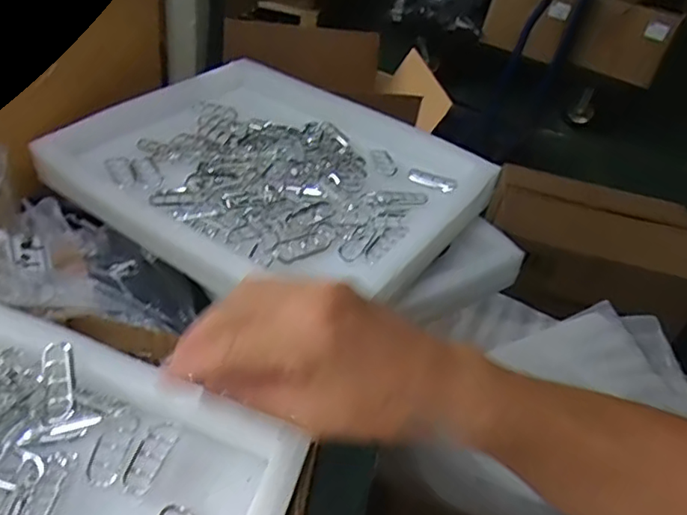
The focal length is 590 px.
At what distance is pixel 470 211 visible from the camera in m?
0.58

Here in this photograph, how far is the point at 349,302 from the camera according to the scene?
0.29 meters

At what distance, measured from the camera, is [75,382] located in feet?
1.24

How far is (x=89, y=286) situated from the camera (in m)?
0.48

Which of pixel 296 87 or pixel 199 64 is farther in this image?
pixel 199 64

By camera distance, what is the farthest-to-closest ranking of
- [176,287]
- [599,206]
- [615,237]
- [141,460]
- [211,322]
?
[599,206]
[615,237]
[176,287]
[141,460]
[211,322]

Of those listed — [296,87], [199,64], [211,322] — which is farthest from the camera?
[199,64]

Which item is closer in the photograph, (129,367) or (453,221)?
(129,367)

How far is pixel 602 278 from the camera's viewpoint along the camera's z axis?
4.944 ft

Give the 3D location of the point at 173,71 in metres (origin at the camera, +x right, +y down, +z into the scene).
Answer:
(-0.215, -0.235, 0.744)

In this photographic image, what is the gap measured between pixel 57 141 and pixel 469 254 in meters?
0.41

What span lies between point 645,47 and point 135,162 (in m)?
2.56

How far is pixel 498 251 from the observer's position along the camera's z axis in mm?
595

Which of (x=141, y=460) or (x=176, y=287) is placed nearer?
(x=141, y=460)

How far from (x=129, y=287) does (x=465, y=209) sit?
0.32 m

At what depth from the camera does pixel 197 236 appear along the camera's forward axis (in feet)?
1.57

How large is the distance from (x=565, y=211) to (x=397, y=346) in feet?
4.30

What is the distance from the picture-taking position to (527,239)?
4.985ft

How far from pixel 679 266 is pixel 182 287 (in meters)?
1.36

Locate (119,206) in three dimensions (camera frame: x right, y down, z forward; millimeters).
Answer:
(-189, -42, 495)

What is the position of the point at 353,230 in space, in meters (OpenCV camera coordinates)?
(0.009, -0.024, 0.520)

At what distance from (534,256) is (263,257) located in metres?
1.18

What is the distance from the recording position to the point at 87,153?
0.56m
